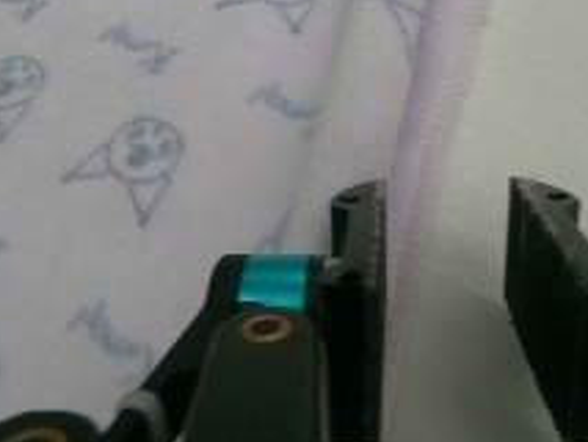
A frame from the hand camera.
1. what is distance between the surface at (437, 15) and the surface at (357, 263)
[A] 9 centimeters [B] 14 centimeters
A
2. Pick the farther one: the surface at (277, 175) or the surface at (570, 357).
[A] the surface at (570, 357) [B] the surface at (277, 175)
B
3. How far off is the surface at (189, 98) from whoever took this picture?
[A] 15 centimeters [B] 22 centimeters [C] 30 centimeters [D] 42 centimeters
A
4. Which object lies further away from the lens, the surface at (357, 263) or the surface at (89, 175)?
[A] the surface at (357, 263) [B] the surface at (89, 175)
B
5. what depth is the surface at (98, 142) at
[A] 25 centimeters [B] 15 centimeters
B
